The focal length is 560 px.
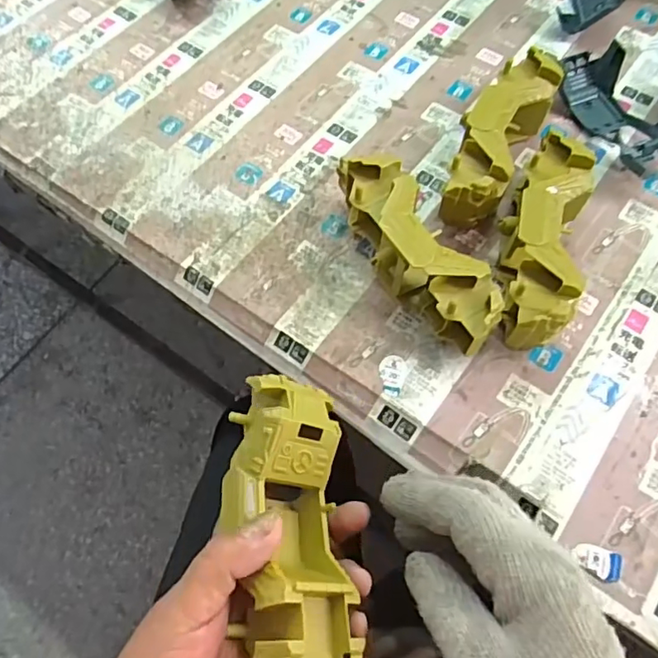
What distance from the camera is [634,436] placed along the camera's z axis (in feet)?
1.240

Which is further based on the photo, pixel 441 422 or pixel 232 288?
pixel 232 288

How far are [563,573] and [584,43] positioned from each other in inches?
19.54

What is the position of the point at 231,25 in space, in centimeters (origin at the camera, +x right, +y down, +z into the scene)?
(-10.1, -31.4, 57.7)

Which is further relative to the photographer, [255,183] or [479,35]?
[479,35]

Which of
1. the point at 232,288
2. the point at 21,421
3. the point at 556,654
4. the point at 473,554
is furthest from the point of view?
the point at 21,421

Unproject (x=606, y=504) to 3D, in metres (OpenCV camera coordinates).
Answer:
(0.180, 0.114, 0.363)

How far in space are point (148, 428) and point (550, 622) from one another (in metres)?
0.987

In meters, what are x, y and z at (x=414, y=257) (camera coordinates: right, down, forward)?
(0.058, -0.048, 0.376)

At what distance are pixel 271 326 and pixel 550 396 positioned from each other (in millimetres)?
208

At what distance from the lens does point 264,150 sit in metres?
0.500

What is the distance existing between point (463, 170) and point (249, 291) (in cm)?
18.7

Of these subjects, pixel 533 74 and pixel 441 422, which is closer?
pixel 441 422

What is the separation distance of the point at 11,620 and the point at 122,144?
0.924 meters

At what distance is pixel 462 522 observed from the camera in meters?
0.278

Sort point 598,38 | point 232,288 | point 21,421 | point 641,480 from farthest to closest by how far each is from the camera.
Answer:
point 21,421 → point 598,38 → point 232,288 → point 641,480

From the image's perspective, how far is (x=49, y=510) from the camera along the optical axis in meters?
1.064

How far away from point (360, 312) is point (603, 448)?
19.1 cm

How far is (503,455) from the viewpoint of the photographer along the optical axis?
37.6cm

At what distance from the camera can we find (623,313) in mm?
415

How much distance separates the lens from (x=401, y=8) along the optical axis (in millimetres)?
575

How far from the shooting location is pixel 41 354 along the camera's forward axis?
3.933ft

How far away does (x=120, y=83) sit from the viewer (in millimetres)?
545
